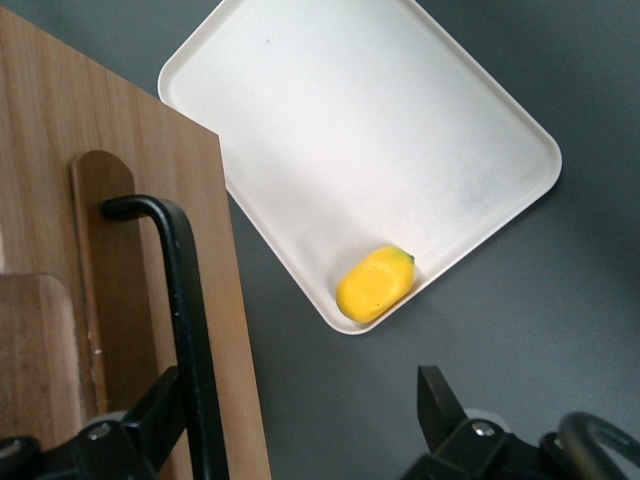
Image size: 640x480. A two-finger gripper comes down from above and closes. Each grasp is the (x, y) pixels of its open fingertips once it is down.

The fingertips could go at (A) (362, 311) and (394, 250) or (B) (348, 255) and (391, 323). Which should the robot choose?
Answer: B

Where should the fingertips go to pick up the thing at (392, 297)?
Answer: [[354, 253], [401, 310]]

